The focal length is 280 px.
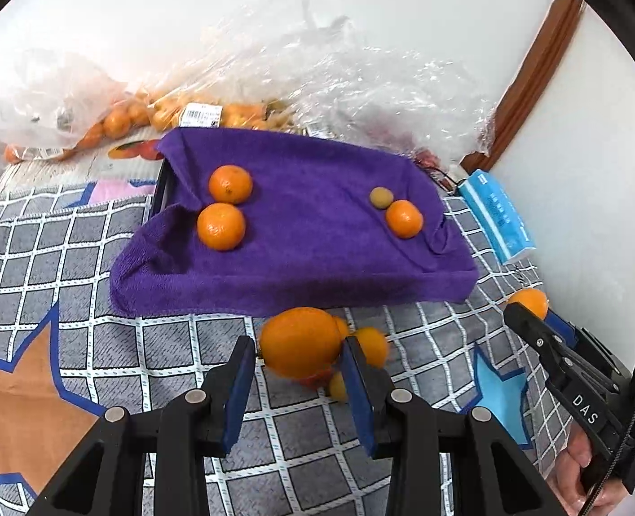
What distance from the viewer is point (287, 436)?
157mm

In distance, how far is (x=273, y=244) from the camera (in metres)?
0.247

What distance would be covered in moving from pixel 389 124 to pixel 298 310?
1.098 ft

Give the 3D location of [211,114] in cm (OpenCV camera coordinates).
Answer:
(-13.1, -18.6, 30.1)

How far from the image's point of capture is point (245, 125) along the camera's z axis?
31.8 cm

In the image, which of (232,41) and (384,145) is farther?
(384,145)

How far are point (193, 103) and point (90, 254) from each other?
236 millimetres

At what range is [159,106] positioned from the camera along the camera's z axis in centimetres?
29.5

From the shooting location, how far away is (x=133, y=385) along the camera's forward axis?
13.8 cm

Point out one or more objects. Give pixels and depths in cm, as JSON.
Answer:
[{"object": "orange", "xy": [300, 341], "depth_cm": 10.8}, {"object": "purple towel", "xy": [302, 231], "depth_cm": 26.7}]

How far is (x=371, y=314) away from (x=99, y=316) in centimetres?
22.4

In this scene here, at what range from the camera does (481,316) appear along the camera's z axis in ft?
0.926

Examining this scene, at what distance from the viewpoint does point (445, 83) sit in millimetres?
265

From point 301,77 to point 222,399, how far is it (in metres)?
0.388

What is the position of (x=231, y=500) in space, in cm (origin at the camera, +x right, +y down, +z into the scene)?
(-5.0, 14.8, 11.4)

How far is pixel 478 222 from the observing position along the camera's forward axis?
0.393 metres

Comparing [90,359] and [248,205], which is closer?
[90,359]

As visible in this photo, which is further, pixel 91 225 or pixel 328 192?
pixel 328 192
